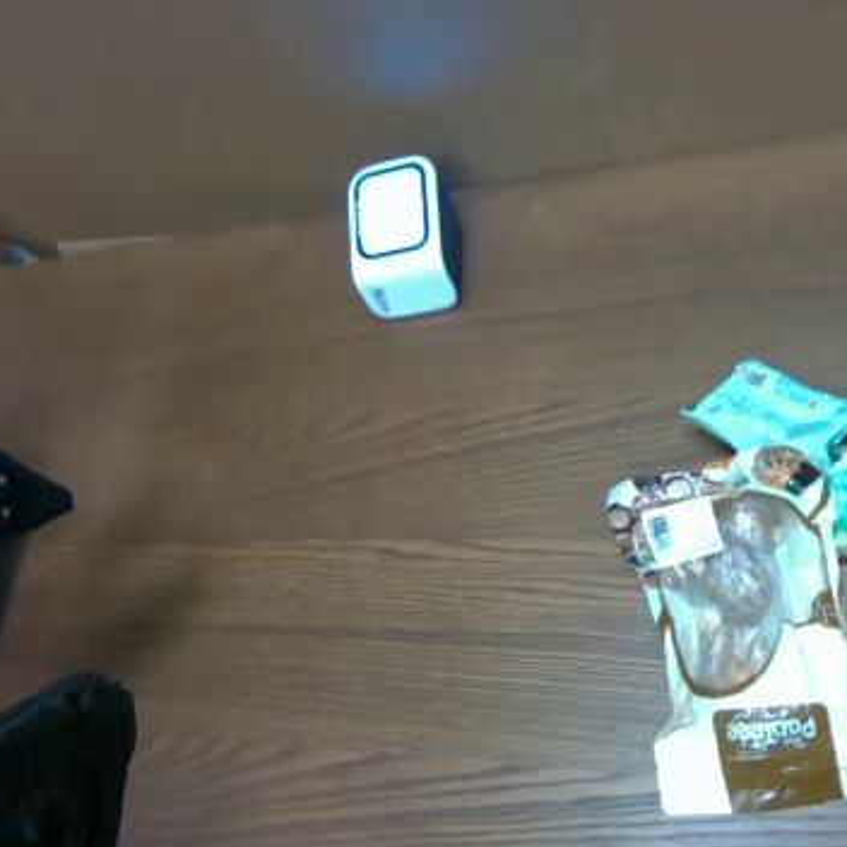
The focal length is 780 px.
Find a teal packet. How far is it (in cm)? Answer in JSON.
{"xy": [761, 410], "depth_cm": 55.4}
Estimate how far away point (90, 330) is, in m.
0.904
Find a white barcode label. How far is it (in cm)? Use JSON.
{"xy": [679, 525], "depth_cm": 52.2}
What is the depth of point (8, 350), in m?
0.939
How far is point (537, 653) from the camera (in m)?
0.571
